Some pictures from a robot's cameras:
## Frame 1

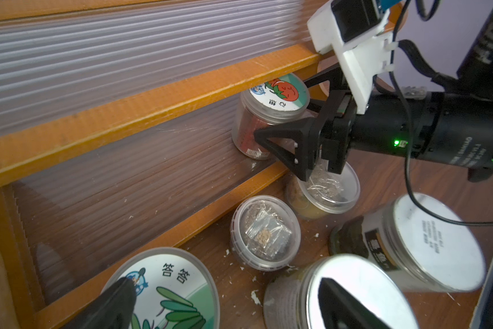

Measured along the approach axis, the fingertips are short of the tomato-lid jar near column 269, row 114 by 16.3 cm.
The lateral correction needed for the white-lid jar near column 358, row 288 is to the right.
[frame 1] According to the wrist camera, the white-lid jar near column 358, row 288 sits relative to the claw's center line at 5.5 cm down.
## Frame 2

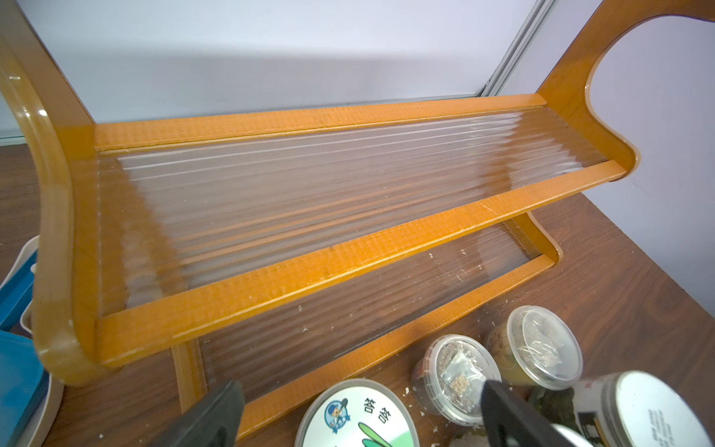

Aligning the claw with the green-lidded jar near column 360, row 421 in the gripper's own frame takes 0.2 cm right and 9.1 cm down.
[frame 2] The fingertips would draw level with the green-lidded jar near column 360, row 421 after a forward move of 3.5 cm.
